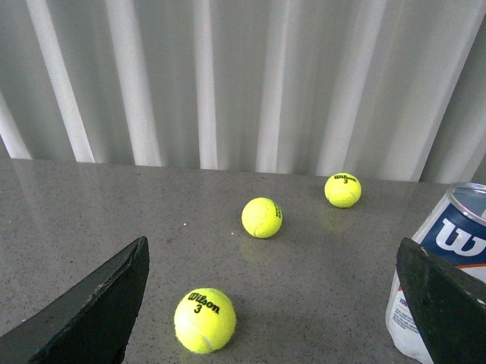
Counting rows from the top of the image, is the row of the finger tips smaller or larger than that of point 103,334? Smaller.
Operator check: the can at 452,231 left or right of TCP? Right.
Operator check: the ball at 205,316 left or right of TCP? Left.
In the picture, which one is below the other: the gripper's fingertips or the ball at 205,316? The ball at 205,316.
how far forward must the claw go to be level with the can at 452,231 12.8 centimeters.
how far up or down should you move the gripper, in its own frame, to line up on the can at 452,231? Down 9.5 centimeters.
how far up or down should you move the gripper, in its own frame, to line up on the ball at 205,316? Down 20.3 centimeters.
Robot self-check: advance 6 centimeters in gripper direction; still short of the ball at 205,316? Yes.
